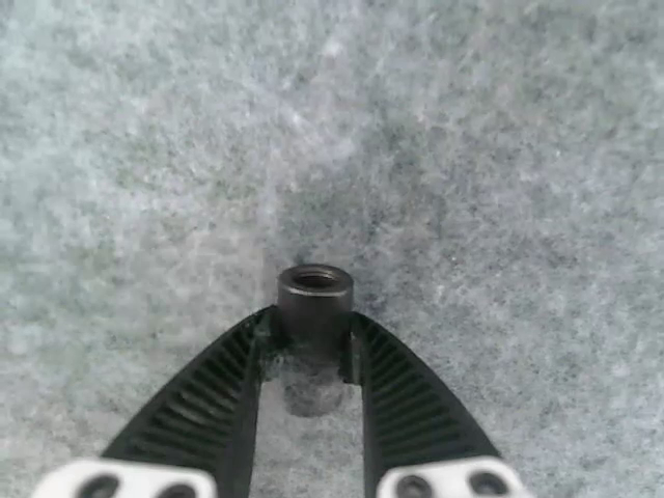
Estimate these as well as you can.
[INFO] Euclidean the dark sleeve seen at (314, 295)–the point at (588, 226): 0.074 meters
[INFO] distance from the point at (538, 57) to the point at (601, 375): 0.090 meters
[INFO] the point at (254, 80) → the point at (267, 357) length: 0.066 meters
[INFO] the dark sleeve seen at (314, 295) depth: 0.107 meters
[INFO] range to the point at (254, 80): 0.111 meters
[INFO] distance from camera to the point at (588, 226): 0.123 meters
